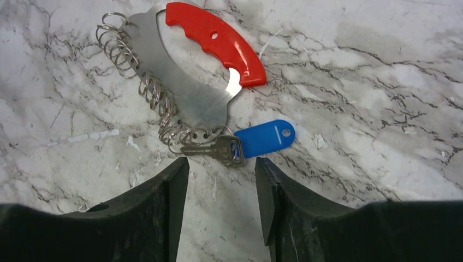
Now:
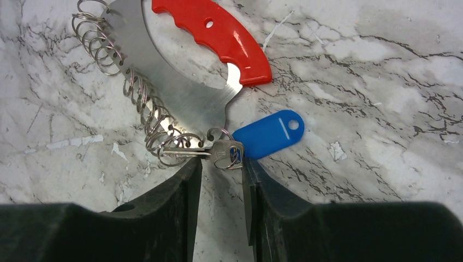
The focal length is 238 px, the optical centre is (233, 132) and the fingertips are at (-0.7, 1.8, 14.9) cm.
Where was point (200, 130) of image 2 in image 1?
[205, 124]
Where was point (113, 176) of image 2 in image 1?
[128, 165]
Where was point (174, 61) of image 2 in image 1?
[184, 66]
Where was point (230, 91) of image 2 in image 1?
[231, 92]
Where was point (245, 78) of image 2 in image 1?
[244, 81]
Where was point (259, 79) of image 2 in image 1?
[256, 81]
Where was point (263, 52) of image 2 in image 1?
[259, 59]
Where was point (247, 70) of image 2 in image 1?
[246, 74]
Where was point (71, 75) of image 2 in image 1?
[92, 77]
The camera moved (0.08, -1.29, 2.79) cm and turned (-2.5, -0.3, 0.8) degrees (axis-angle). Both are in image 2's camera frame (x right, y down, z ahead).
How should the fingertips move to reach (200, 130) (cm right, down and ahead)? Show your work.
In image 1: (205, 124)
Lens distortion: small
Corrected for the turn = (205, 124) rotated by (2.5, 0.3, -0.8) degrees = (206, 114)
Disparity in y = 114 − 130 = -16 px
Pixels from centre = 114 − 132 = -18 px
Depth = (focal length × move down − pixels from centre × move ahead) / disparity = (238 × (-1.29) − (-18) × 2.79) / (-16) = (-307.02 − (-50.22)) / (-16) = -256.8 / (-16) = 16.1 cm
Right of the camera = (x − centre x) × depth / focal length = (200 − 233) × 16.1 / 238 = -2.2 cm
Down from the camera = (y − centre y) × depth / focal length = (130 − 132) × 16.1 / 238 = -0.1 cm
Offset = (right, down, depth) − fingertips = (-2.2, -0.1, 16.1) − (-0.7, 1.8, 14.9) = (-1.5, -1.9, 1.2) cm
Would the fingertips close on that exact spot? no
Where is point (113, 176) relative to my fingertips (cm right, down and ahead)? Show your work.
In image 1: (128, 165)
Lens distortion: small
Corrected for the turn = (128, 165) rotated by (2.5, 0.3, -0.8) degrees = (130, 156)
Disparity in y = 156 − 176 = -20 px
Pixels from centre = 156 − 132 = 24 px
Depth = (focal length × move down − pixels from centre × move ahead) / disparity = (238 × (-1.29) − 24 × 2.79) / (-20) = (-307.02 − 66.96) / (-20) = -373.98 / (-20) = 18.7 cm
Right of the camera = (x − centre x) × depth / focal length = (113 − 233) × 18.7 / 238 = -9.4 cm
Down from the camera = (y − centre y) × depth / focal length = (176 − 132) × 18.7 / 238 = 3.5 cm
Offset = (right, down, depth) − fingertips = (-9.4, 3.5, 18.7) − (-0.7, 1.8, 14.9) = (-8.7, 1.7, 3.8) cm
Would the fingertips close on that exact spot? no
